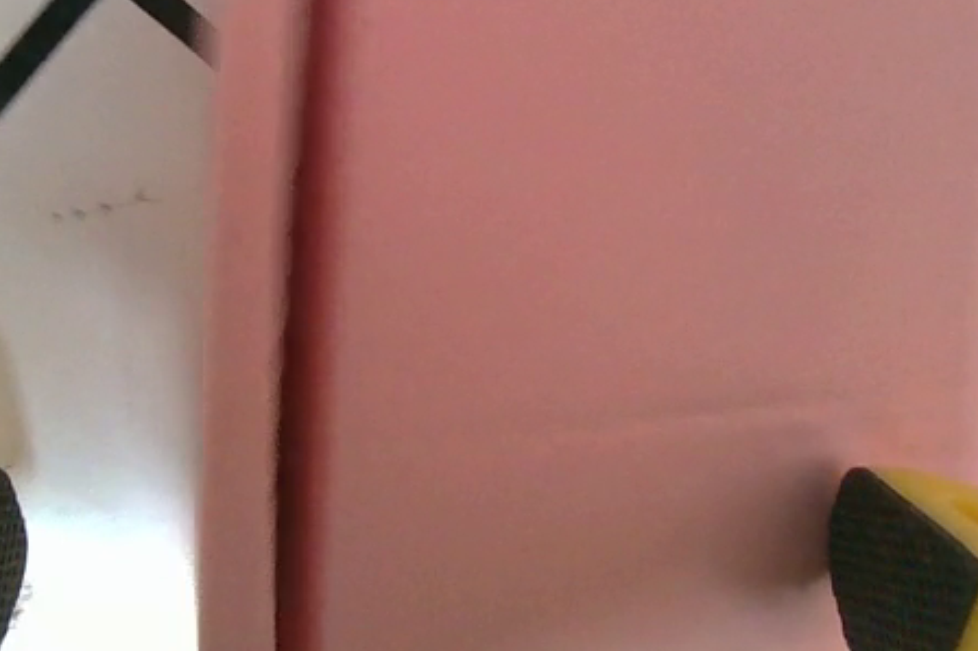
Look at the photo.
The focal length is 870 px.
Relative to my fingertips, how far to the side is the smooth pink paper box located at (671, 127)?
About 2.6 centimetres right.
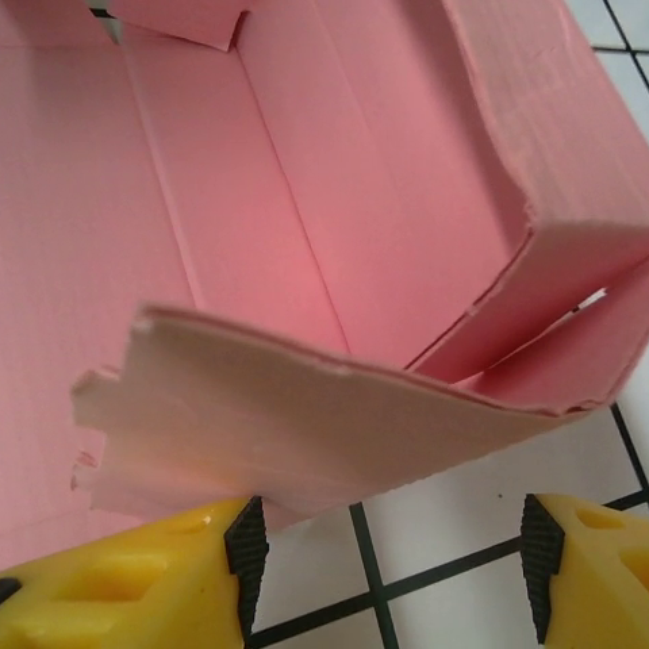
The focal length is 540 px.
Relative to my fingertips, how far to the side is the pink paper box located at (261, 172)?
About 4.2 centimetres left.
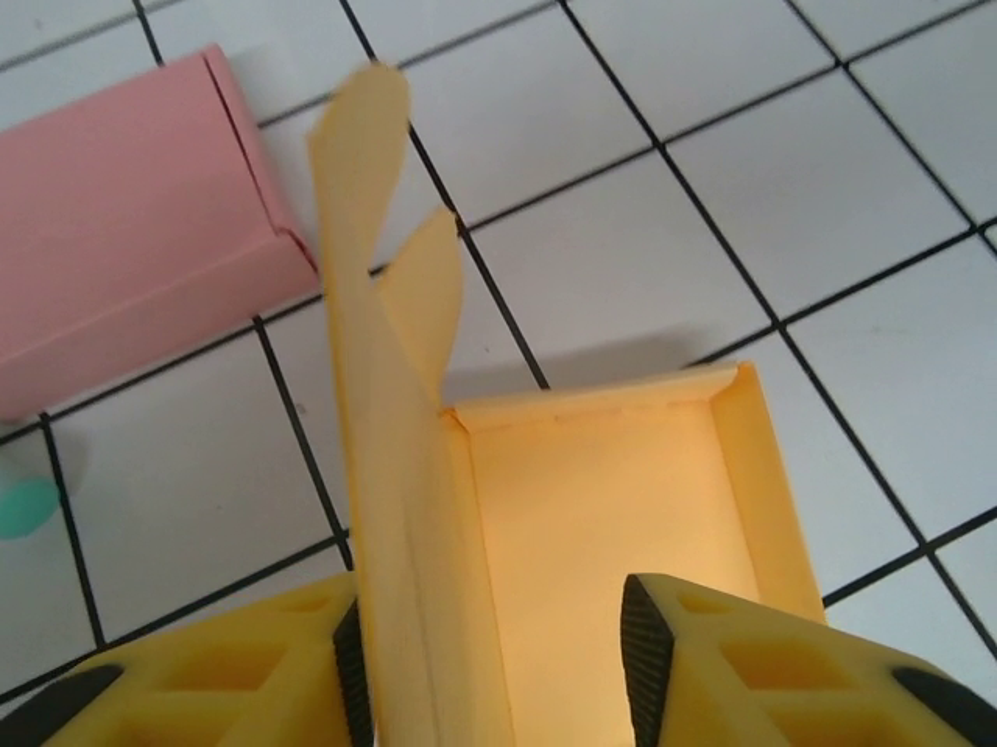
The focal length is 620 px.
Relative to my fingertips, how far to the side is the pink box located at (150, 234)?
About 13.7 centimetres left.
